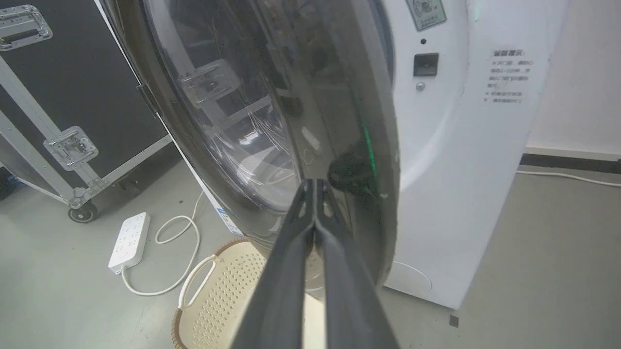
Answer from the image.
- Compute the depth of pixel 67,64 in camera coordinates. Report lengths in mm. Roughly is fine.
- 764 mm
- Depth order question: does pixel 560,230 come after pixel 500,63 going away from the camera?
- Yes
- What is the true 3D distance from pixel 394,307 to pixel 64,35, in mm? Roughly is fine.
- 1265 mm
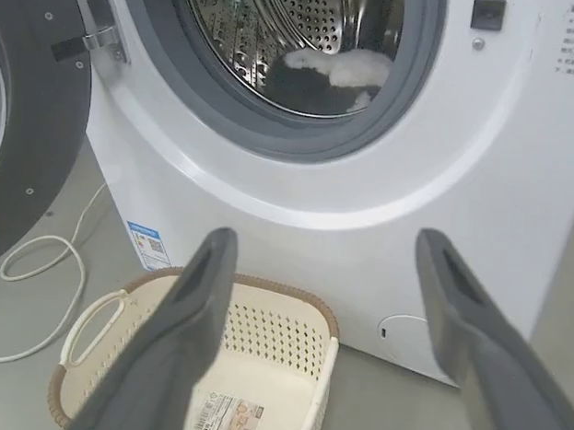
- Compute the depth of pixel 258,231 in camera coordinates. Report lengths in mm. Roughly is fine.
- 583 mm
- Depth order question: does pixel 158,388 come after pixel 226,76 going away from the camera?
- No
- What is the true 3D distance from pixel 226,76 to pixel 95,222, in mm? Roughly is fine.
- 578 mm
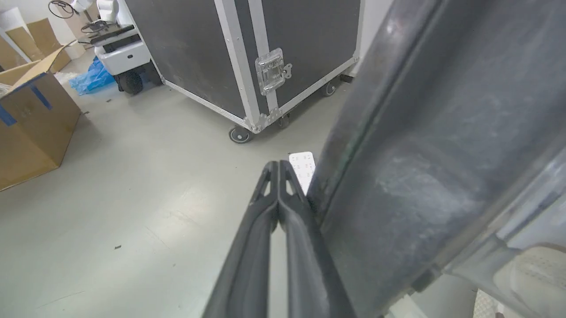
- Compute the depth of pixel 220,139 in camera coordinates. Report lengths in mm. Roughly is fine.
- 1070 mm
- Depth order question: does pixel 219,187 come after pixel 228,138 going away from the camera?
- No
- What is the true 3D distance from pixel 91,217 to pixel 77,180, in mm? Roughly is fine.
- 250 mm
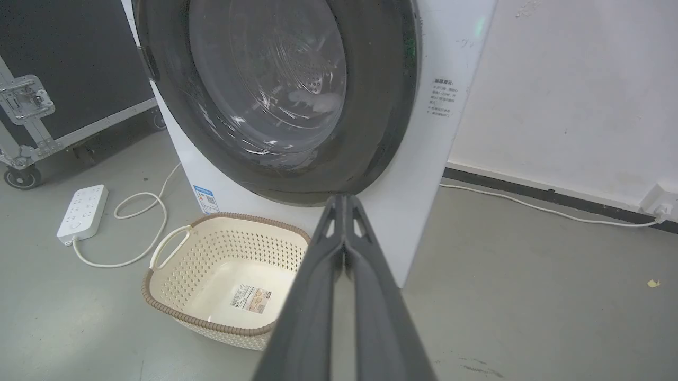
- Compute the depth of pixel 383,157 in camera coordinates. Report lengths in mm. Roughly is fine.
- 351 mm
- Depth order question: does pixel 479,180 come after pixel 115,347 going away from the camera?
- Yes
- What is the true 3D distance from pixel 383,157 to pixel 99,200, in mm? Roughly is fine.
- 975 mm
